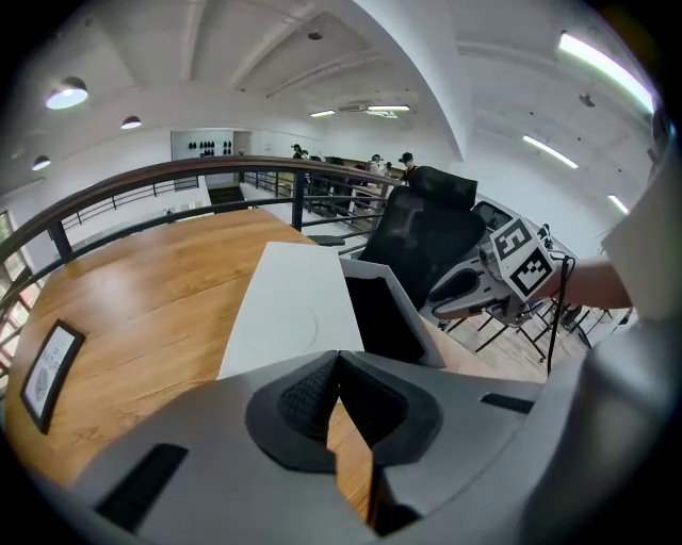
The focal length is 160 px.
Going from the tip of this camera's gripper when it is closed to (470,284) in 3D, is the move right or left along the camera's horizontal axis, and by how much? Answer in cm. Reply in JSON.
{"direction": "right", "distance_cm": 23.0}

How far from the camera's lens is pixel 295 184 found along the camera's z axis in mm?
862

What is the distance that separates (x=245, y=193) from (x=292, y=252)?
5.276 m

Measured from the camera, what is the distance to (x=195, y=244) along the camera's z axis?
0.374m

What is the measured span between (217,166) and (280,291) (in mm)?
739

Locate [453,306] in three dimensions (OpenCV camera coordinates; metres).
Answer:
(0.177, 0.051, 0.215)

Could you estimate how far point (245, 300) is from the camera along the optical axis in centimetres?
17.7

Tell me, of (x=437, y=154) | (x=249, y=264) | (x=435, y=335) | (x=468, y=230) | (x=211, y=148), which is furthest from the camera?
(x=211, y=148)

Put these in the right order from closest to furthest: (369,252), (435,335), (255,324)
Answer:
1. (255,324)
2. (435,335)
3. (369,252)

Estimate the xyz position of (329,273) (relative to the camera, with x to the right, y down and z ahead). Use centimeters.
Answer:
(-1.5, 0.0, 25.9)

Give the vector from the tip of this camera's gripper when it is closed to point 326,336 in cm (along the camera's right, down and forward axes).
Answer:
(-2.1, 1.6, 5.7)

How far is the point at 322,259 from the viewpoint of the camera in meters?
0.285

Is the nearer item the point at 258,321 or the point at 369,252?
the point at 258,321

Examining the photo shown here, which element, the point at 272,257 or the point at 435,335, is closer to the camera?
the point at 272,257

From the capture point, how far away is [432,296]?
27.0cm

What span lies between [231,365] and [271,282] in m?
0.119

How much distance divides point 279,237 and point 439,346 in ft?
1.692

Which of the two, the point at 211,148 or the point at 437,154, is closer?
the point at 437,154

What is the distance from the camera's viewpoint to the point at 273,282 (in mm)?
213

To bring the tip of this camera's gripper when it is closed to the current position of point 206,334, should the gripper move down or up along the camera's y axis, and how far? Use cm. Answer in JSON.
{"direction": "down", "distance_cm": 4.3}

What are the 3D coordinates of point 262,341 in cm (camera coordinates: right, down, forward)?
(-7.6, 6.8, 14.5)

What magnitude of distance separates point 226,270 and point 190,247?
183 millimetres

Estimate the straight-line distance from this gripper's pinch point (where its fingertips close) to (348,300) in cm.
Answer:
11.2

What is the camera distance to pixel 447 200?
0.625m

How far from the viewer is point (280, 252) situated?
0.273 meters

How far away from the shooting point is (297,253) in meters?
0.281

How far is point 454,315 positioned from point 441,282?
71 millimetres
